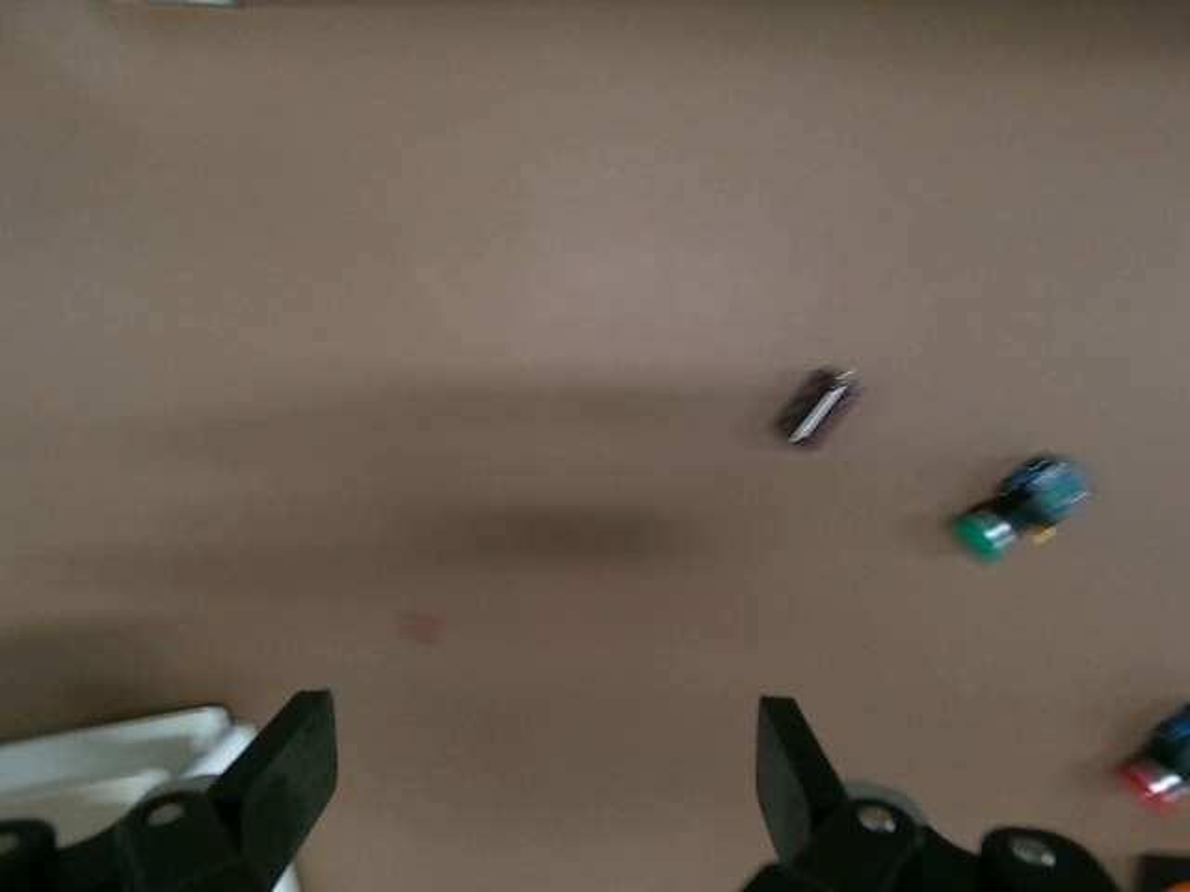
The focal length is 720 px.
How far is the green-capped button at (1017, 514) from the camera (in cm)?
45.7
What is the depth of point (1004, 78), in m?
0.450
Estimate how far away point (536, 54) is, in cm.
45.5
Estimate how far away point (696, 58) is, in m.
0.453
